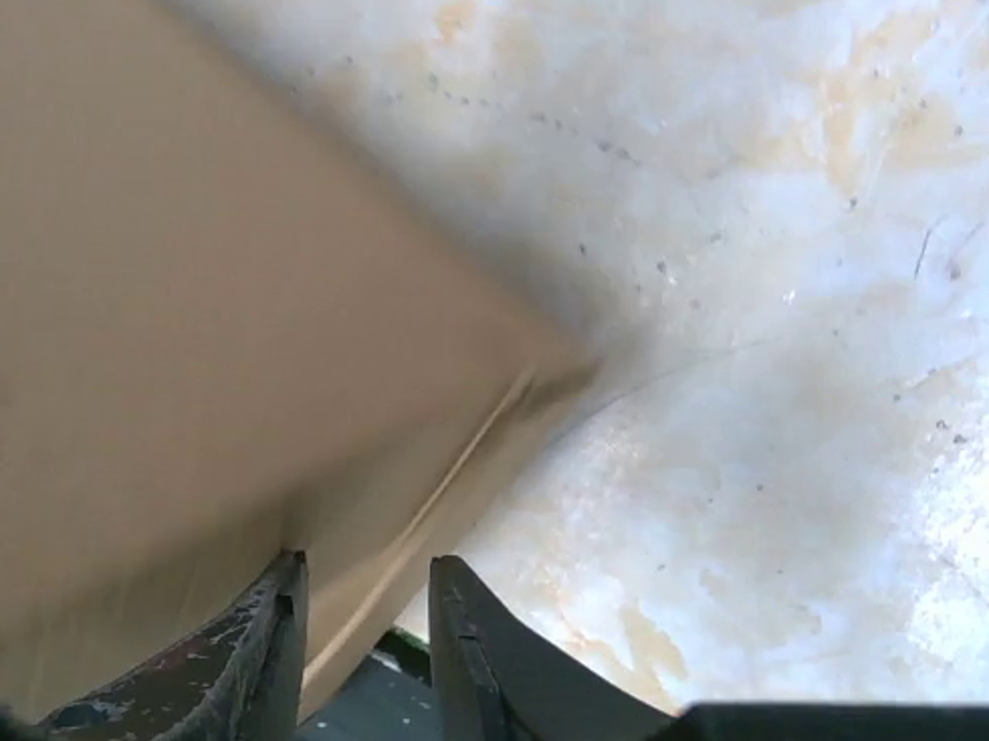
Q1. What depth does the camera see the cardboard at column 93, row 336 at? (in millimeters)
A1. 271 millimeters

Q2. Do we move right or left to line up with the cardboard at column 93, row 336?
A2. left

